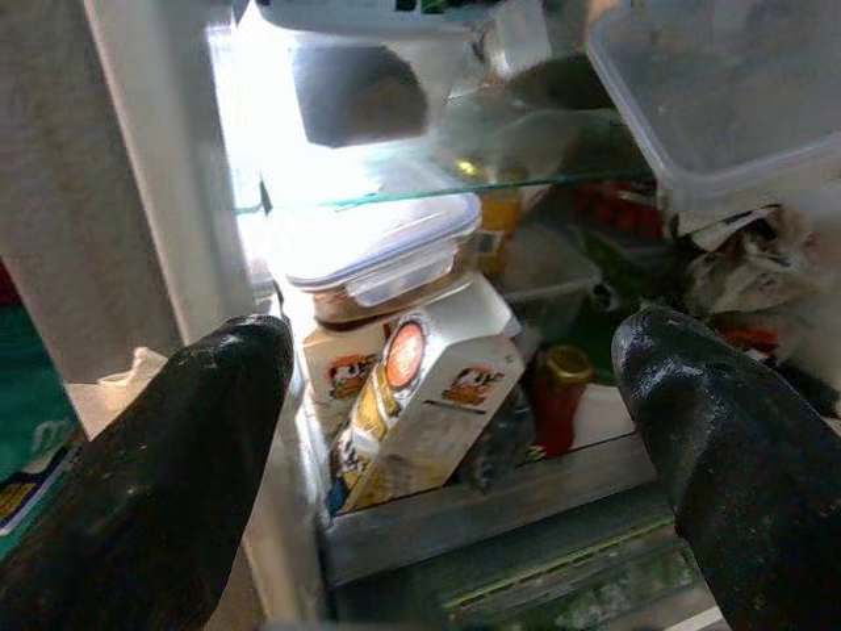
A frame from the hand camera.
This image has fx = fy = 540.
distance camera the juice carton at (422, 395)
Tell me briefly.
About 14 inches from the camera.
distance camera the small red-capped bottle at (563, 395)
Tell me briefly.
About 16 inches from the camera.
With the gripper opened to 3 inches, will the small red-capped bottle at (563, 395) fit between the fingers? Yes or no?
Yes
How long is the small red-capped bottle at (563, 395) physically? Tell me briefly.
3 inches, roughly.
